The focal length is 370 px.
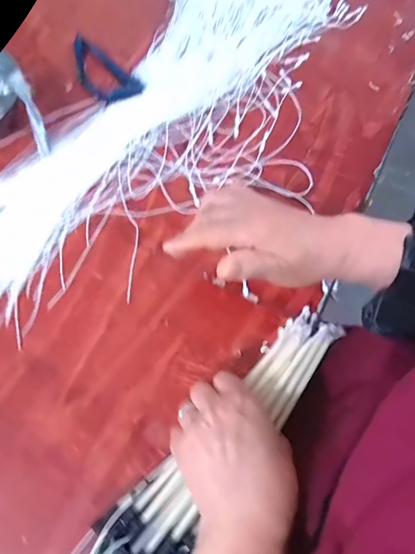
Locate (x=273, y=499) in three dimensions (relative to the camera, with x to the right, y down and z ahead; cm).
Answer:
(4.1, 13.7, 22.9)

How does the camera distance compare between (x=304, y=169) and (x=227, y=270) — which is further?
(x=304, y=169)

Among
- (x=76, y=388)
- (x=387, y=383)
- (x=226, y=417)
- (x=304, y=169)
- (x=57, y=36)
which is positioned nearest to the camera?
(x=226, y=417)

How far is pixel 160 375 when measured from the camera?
0.360 m

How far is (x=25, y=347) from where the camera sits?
1.243 feet

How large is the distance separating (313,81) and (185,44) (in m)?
0.193

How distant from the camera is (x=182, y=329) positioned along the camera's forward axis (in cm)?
38.1

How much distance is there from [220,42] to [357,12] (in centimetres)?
21.6

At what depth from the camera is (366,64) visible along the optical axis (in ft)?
1.702

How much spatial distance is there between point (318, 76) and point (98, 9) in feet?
1.221

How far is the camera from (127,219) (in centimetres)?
43.5

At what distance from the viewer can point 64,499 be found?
1.067 ft

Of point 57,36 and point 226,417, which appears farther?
point 57,36

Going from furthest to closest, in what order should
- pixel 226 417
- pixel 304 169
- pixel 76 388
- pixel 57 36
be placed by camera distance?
1. pixel 57 36
2. pixel 304 169
3. pixel 76 388
4. pixel 226 417

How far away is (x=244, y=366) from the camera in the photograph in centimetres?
36.2

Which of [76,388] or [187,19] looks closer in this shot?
[76,388]

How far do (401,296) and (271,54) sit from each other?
0.405 meters

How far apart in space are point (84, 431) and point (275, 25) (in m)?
0.584

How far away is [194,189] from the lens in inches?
17.63

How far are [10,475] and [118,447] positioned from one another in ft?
0.325

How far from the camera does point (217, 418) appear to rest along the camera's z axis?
0.886ft

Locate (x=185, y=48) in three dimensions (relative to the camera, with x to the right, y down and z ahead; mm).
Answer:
(-33, -332, 540)

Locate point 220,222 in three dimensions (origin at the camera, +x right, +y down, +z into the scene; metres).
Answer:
(0.011, -0.044, 0.304)
